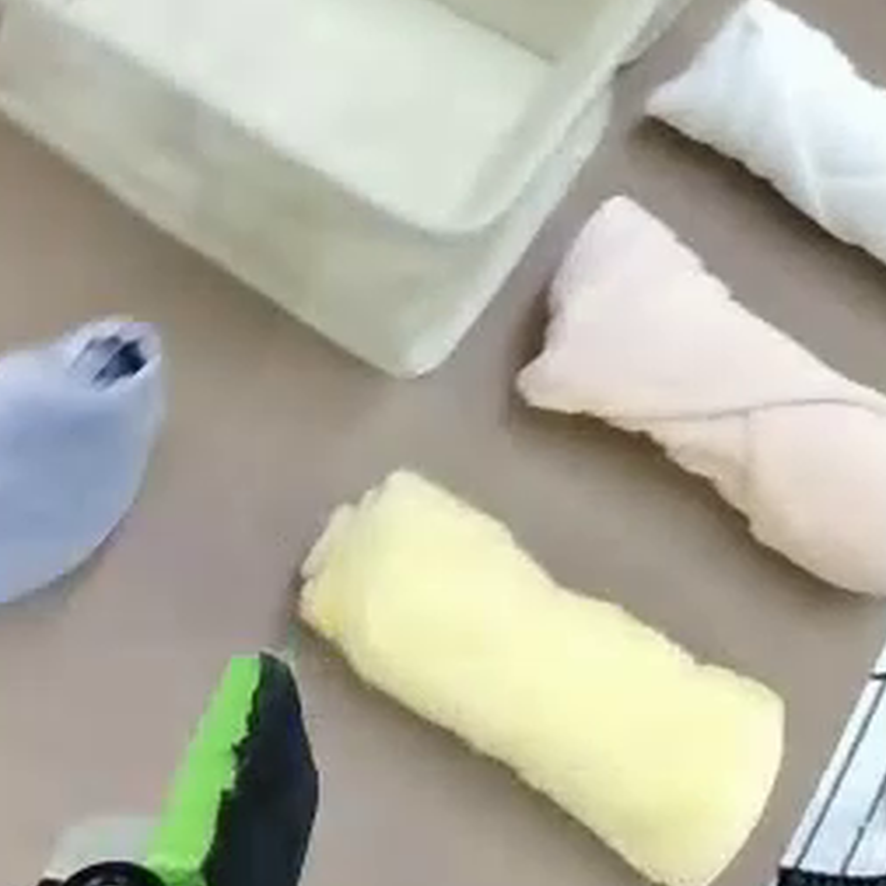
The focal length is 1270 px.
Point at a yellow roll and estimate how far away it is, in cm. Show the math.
Pixel: (642, 740)
Endpoints: (320, 543), (758, 814)
Size in the image = √((758 − 320)² + (814 − 543)²) = 515 px
Real size ≈ 21.8 cm
Depth = focal length × real size / size in the image = 1270 × 21.8 / 515 = 53.8 cm
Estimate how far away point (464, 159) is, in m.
0.65
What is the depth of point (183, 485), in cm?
54.7
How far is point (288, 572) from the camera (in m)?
0.55
